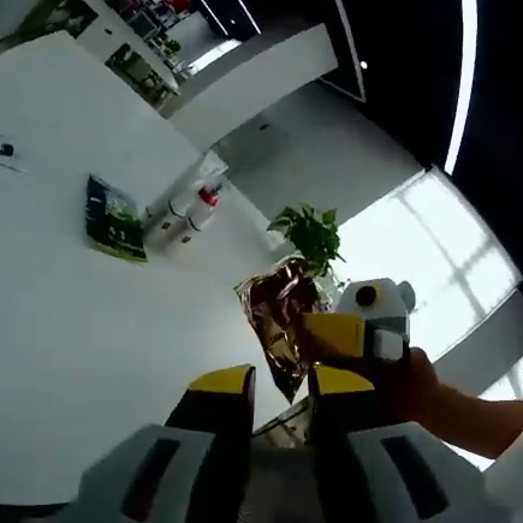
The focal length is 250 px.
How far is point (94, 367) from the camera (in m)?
0.185
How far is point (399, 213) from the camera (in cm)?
254.4
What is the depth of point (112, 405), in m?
0.175
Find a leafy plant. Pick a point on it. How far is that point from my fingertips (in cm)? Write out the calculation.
Where the fingertips would meet: at (273, 347), depth ≈ 12.4 cm
Leafy plant: at (307, 227), depth ≈ 117.6 cm
Forward = object depth − fingertip depth = 117.6 − 12.4 = 105.2 cm
Right of the fingertips ≈ 13.7 cm
Down from the fingertips ≈ -15.4 cm
Straight-line distance = √(forward² + right² + down²) = √(105.2² + 13.7² + (-15.4)²) = 107.2 cm
